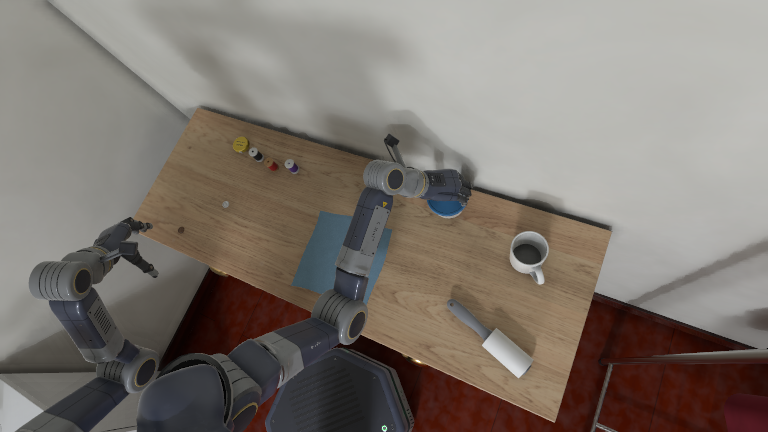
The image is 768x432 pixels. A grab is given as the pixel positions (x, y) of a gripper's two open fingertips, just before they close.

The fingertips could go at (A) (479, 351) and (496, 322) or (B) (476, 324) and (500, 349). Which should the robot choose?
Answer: A

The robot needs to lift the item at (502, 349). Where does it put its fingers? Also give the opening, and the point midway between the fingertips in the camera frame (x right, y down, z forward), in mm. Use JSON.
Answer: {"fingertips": [[475, 338], [514, 336]], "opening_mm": 85, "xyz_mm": [250, 275, 958]}

